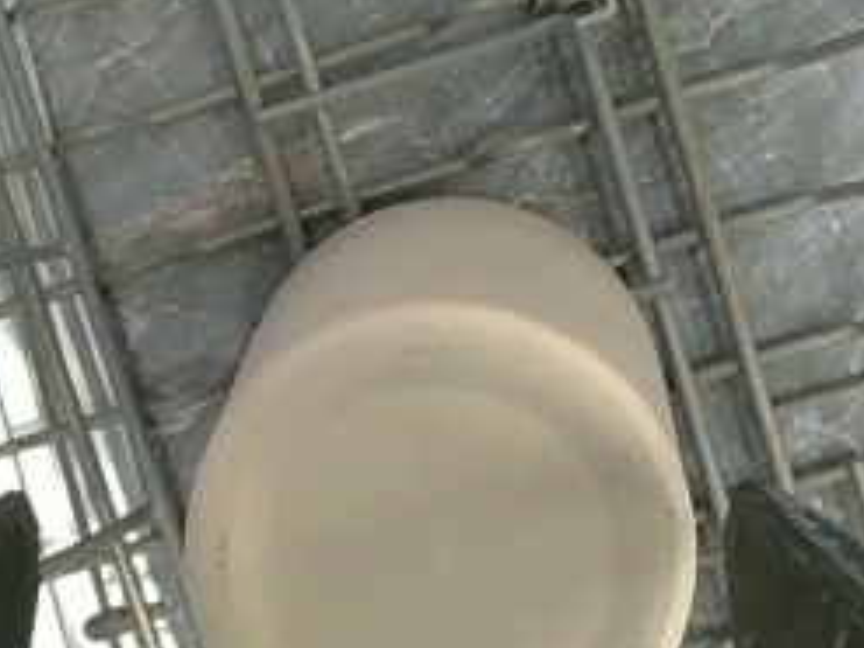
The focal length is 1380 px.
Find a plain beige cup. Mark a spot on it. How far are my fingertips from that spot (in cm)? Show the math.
Where the fingertips would meet: pixel (378, 527), depth ≈ 14.9 cm
Plain beige cup: pixel (445, 502), depth ≈ 15.7 cm
Forward = object depth - fingertip depth = 15.7 - 14.9 = 0.8 cm
Right of the fingertips ≈ 0.8 cm
Down from the fingertips ≈ -0.2 cm
Distance = sqrt(forward^2 + right^2 + down^2) = sqrt(0.8^2 + 0.8^2 + (-0.2)^2) = 1.1 cm
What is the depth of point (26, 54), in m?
0.29
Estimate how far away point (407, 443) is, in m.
0.16
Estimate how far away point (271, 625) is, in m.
0.16
